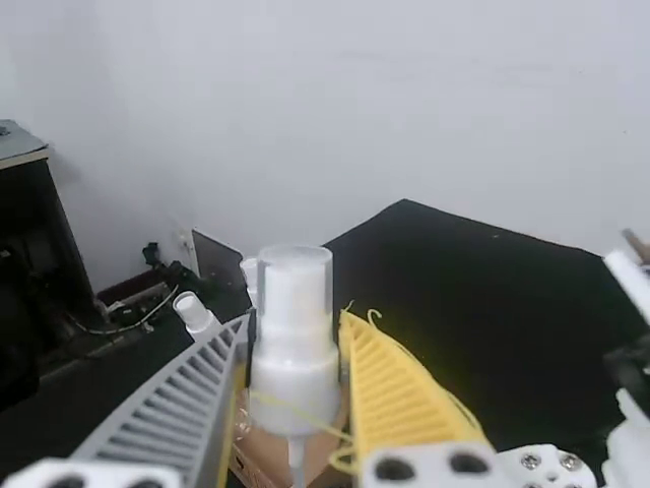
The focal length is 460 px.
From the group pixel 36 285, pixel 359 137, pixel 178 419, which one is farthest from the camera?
pixel 36 285

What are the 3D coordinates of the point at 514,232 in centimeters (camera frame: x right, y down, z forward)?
(30.5, -1.0, 69.9)

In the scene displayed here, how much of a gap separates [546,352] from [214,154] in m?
0.925

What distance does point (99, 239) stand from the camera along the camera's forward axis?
162.7 cm

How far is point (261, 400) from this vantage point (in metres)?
0.123

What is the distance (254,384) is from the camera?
0.123m

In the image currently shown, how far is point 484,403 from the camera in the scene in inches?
16.78

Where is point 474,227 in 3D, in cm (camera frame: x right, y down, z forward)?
(25.3, -1.8, 72.0)

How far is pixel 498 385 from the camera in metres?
0.443

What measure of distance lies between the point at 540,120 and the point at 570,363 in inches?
13.31

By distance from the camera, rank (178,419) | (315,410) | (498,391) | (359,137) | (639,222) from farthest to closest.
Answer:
(359,137) > (639,222) > (498,391) > (315,410) > (178,419)

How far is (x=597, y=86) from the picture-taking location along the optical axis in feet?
1.879

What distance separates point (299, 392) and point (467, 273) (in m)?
0.535

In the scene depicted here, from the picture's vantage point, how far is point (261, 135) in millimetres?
1031

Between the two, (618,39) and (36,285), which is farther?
(36,285)

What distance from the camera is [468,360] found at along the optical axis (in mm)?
476

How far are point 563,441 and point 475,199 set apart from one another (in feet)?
1.424

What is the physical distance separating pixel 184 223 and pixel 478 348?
3.763ft

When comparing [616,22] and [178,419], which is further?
[616,22]

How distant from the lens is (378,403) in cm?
9.6

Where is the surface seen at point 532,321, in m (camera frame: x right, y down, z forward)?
(0.248, 0.093, 0.522)

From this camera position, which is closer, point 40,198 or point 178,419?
point 178,419

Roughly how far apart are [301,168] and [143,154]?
67.6 cm
